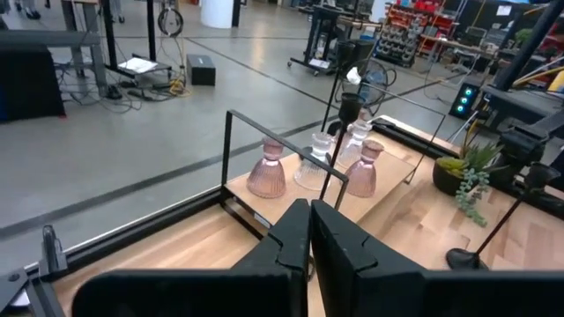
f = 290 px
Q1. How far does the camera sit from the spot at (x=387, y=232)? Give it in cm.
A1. Estimated at 50.8 centimeters.

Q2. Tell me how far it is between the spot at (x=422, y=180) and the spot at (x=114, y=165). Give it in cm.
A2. 185.8 centimeters

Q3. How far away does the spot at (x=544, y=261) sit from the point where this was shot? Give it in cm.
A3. Close to 55.1 centimeters.

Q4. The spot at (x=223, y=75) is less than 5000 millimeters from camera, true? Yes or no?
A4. Yes

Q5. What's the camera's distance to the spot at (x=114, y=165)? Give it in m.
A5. About 1.860 meters from the camera.

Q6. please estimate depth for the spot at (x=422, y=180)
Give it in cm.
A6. Approximately 72.5 centimeters.

